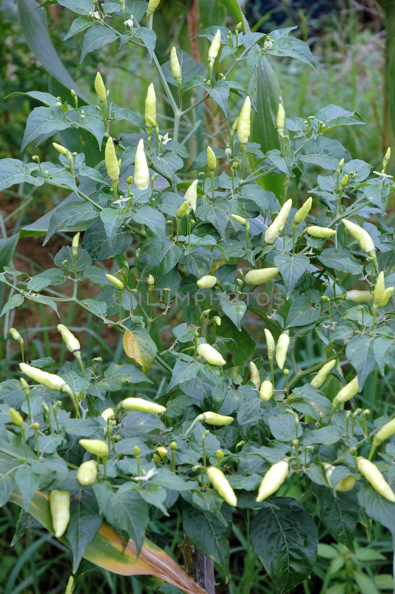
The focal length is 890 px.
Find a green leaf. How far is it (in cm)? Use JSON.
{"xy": [267, 124], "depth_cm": 87.8}
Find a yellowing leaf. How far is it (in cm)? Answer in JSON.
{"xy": [140, 347], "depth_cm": 69.9}
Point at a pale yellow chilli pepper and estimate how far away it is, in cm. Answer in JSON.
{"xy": [44, 378], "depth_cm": 63.5}
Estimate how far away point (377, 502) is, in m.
0.580
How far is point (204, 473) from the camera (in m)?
0.604
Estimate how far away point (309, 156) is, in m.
0.711
